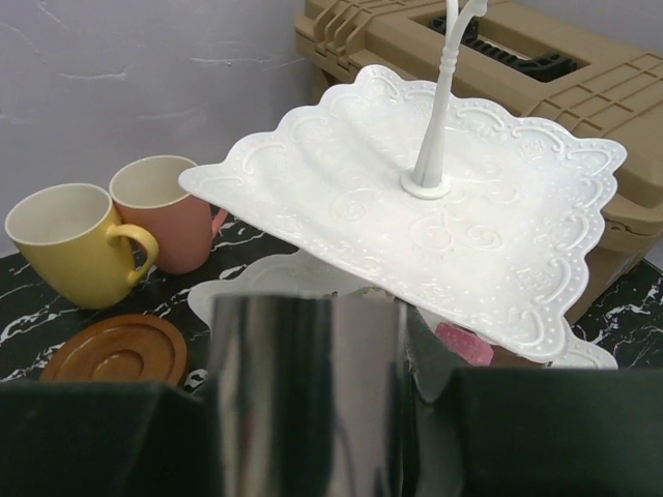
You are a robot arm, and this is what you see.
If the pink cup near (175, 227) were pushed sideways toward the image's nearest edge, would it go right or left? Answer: Left
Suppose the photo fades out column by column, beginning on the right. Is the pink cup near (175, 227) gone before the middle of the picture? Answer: No
